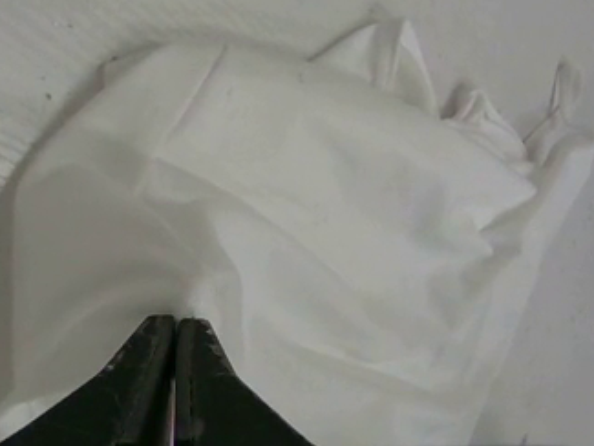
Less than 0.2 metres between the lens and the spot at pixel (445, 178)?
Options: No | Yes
No
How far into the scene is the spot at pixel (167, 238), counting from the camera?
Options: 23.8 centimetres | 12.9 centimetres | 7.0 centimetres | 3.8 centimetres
23.8 centimetres
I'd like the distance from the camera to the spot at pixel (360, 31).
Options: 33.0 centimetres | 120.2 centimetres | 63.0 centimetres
33.0 centimetres
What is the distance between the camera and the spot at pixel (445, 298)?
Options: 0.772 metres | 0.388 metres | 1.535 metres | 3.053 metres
0.388 metres
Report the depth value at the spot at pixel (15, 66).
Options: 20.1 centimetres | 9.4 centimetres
20.1 centimetres
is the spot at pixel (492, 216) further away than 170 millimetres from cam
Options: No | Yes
Yes
